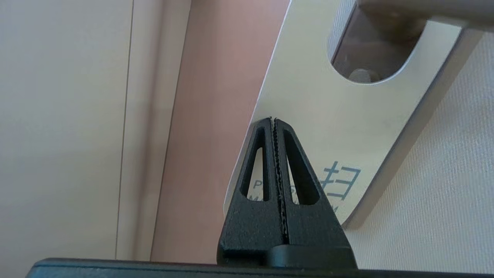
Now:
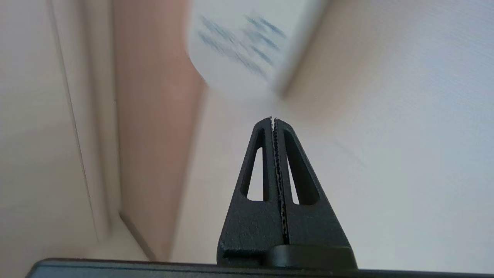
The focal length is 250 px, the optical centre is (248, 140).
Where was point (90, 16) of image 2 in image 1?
[156, 111]
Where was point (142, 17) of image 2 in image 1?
[201, 115]
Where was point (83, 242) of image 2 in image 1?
out of view
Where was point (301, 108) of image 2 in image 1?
[375, 244]
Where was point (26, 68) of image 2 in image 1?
[93, 155]
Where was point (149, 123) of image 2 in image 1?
[191, 213]
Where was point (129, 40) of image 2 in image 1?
[186, 132]
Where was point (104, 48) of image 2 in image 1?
[163, 137]
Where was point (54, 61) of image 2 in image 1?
[118, 149]
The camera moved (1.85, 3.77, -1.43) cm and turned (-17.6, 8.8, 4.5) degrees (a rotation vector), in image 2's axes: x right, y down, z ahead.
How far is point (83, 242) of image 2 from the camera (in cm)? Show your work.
Same point in image 1: out of view, so can't triangulate
Estimated depth: about 75.3 cm
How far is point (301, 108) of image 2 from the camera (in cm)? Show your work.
Same point in image 1: (375, 244)
Lens distortion: small
Corrected for the turn = (375, 244) rotated by (17.6, -8.8, -4.5) degrees = (327, 151)
Disparity in y = 151 - 108 = 43 px
Pixels from centre = 151 - 140 = 11 px
Depth = (focal length * move down - pixels from centre * move ahead) / disparity = (250 * 3.77 - 11 * (-1.43)) / 43 = (942.5 - (-15.73)) / 43 = 958.23 / 43 = 22.3 cm
